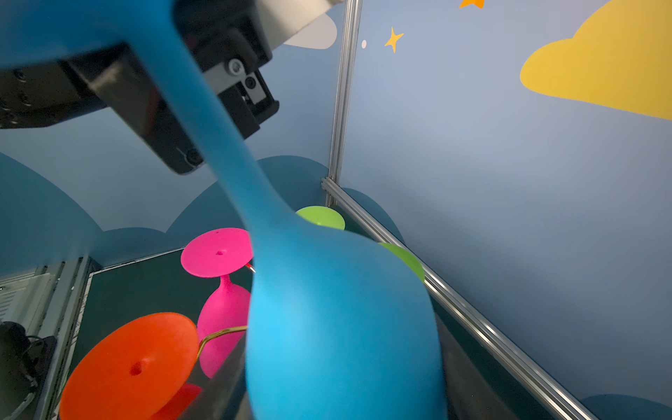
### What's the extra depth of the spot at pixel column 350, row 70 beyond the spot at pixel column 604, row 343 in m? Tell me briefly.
The spot at pixel column 350, row 70 is farther by 0.365 m.

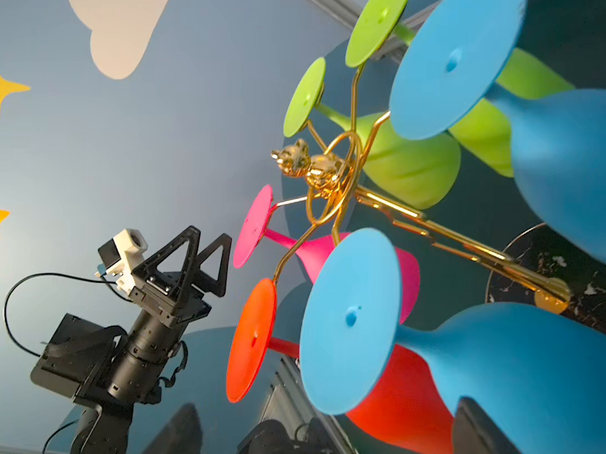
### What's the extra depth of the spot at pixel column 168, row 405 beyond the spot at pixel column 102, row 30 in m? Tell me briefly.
The spot at pixel column 168, row 405 is farther by 0.154 m.

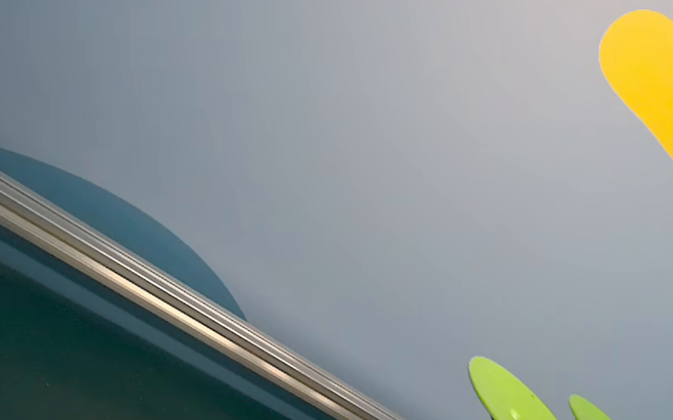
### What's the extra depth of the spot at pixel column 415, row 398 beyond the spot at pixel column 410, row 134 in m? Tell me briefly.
The spot at pixel column 415, row 398 is farther by 0.103 m.

